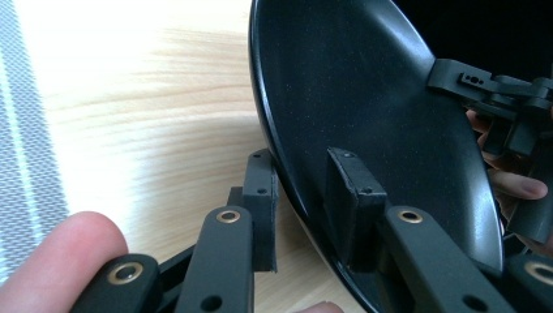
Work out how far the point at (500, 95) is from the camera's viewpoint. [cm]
Roughly 20.5 cm.
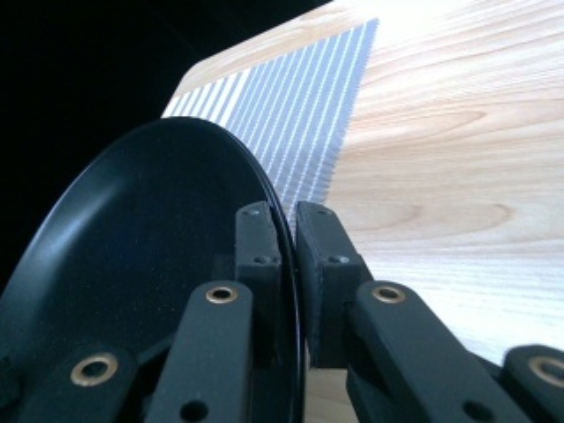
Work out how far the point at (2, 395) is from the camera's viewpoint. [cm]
Roughly 17.8 cm.
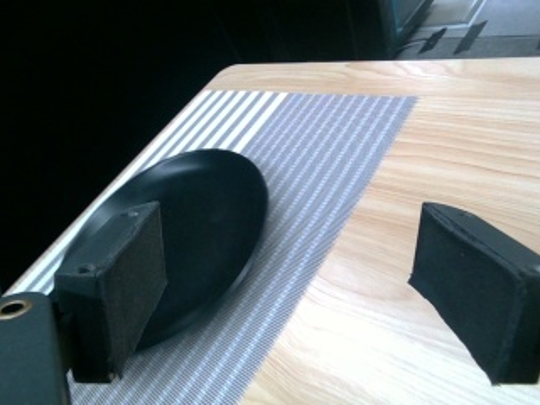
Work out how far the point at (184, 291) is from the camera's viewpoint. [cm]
Roughly 29.5 cm.
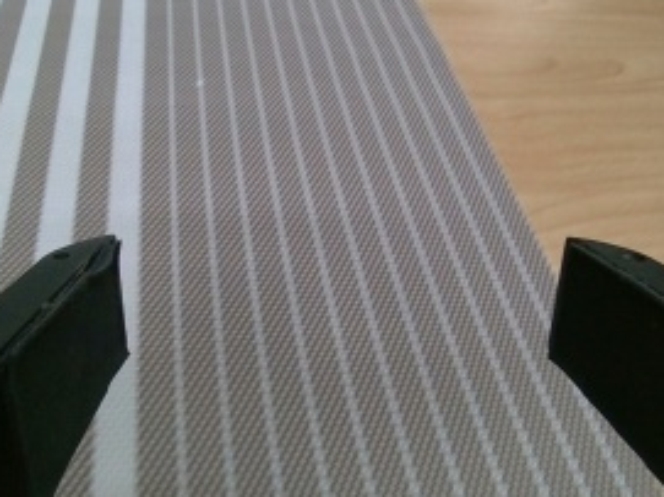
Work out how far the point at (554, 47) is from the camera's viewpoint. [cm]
Roughly 30.4 cm.
